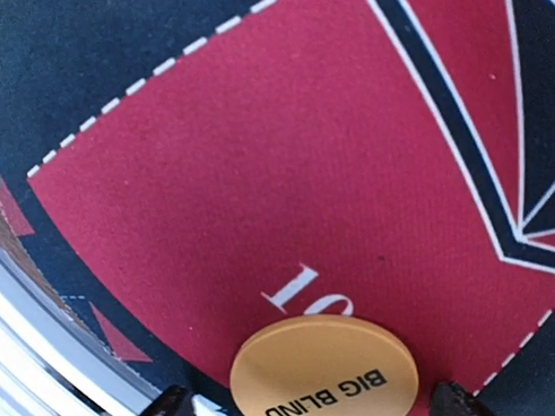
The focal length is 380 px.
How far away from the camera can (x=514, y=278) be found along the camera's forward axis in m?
0.075

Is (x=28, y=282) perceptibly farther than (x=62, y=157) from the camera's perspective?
Yes

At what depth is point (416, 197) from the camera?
72 mm

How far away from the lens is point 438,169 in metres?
0.069

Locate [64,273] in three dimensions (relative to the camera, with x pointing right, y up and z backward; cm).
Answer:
(-5.8, -1.8, -9.3)

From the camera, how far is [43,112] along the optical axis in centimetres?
7.8

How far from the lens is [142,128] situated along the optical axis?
0.075 m

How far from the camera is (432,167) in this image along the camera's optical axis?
0.227 feet

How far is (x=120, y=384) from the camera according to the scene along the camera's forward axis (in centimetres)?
11.4

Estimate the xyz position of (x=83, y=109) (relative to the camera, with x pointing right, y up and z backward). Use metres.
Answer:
(-0.043, 0.021, -0.076)

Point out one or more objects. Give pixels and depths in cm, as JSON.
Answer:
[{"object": "round poker mat", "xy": [258, 183], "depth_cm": 7.6}]

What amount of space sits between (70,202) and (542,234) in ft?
0.359

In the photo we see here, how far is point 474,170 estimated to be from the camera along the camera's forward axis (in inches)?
2.68

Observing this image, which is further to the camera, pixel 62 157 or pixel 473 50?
pixel 62 157

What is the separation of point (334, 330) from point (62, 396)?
0.113 m

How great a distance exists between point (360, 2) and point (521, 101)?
0.119 feet

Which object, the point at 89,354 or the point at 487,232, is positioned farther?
the point at 89,354

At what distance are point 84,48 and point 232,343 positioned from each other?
7.7 cm
